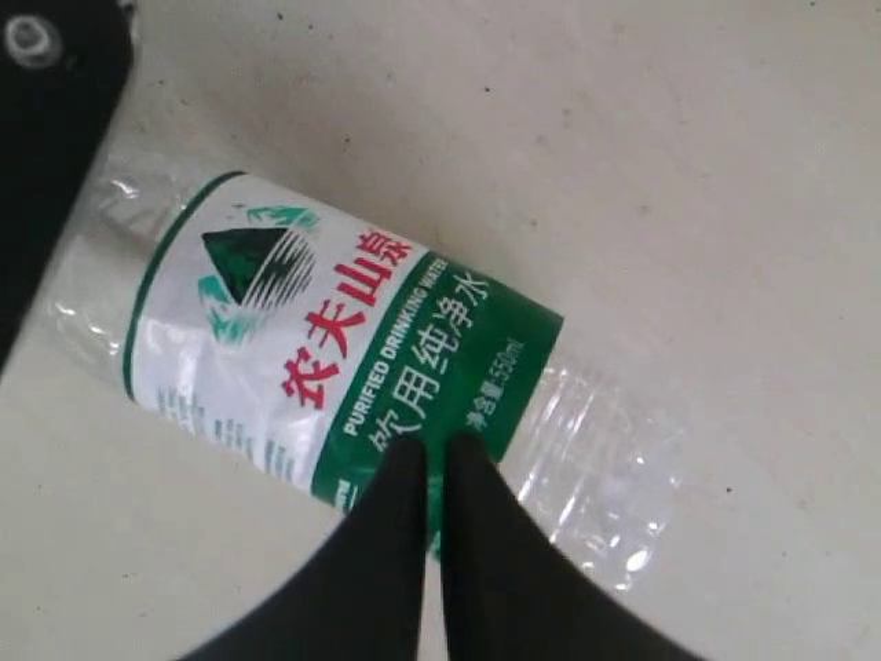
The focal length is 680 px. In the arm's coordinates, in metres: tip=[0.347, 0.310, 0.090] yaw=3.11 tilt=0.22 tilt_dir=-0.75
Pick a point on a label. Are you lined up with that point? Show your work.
Label: pixel (332, 364)
Spot straight below the gripper: (461, 402)
Offset right in the image ≈ -0.031 m
Offset up in the image ≈ 0.007 m
Image right, in the arm's axes = (cos(yaw), sin(yaw)) = (cos(3.11), sin(3.11)) = (-1.000, 0.032)
Image up, in the arm's axes = (-sin(yaw), cos(yaw)) = (-0.032, -1.000)
Move = offset right · image right + offset up · image up = -0.031 · (-1.000, 0.032) + 0.007 · (-0.032, -1.000) = (0.031, -0.008) m
Target = tip + move = (0.347, 0.310) + (0.031, -0.008) = (0.378, 0.302) m
Length of the move = √(0.031² + (-0.008)²) = 0.032 m
Lined up (within 0.02 m)? 0.032 ≥ 0.02, so no
